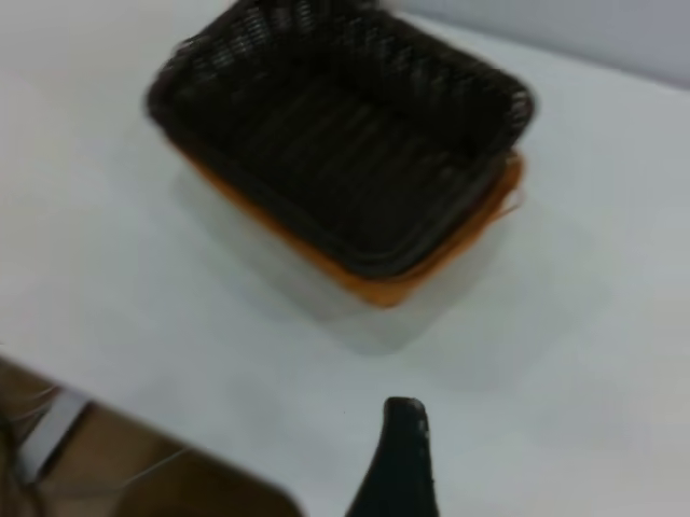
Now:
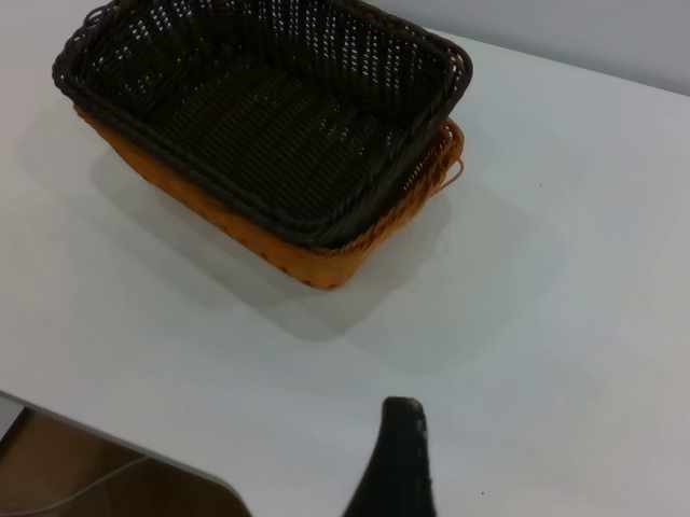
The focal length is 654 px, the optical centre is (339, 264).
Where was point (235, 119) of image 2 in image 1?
[306, 141]
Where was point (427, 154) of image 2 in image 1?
[489, 182]
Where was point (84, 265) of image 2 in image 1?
[165, 275]
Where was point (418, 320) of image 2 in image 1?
[474, 342]
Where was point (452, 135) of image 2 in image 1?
[515, 163]
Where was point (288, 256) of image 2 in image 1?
[351, 280]
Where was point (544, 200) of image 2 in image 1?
[607, 226]
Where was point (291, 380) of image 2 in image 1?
[350, 394]
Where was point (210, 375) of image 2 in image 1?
[276, 385]
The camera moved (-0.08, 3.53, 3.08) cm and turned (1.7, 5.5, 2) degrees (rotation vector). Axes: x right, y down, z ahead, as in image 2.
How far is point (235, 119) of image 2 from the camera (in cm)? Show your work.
Match in image 1: (306, 141)
Lens distortion: small
Without the rotation = (306, 141) rotated by (-1.7, -5.5, -2) degrees = (239, 162)
Parallax in y = 162 − 119 = 43 px
Pixels from centre = 162 − 264 = -102 px
Depth = (focal length × move down − pixels from centre × move ahead) ÷ parallax = (654 × 3.53 − (-102) × 3.08) ÷ 43 = (2308.62 − (-314.16)) ÷ 43 = 2622.78 ÷ 43 = 61.0 cm
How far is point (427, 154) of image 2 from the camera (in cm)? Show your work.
Match in image 1: (489, 182)
Lens distortion: small
Without the rotation = (489, 182) rotated by (-1.7, -5.5, -2) degrees = (421, 199)
Parallax in y = 199 − 154 = 45 px
Pixels from centre = 199 − 264 = -65 px
Depth = (focal length × move down − pixels from centre × move ahead) ÷ parallax = (654 × 3.53 − (-65) × 3.08) ÷ 45 = (2308.62 − (-200.2)) ÷ 45 = 2508.82 ÷ 45 = 55.8 cm
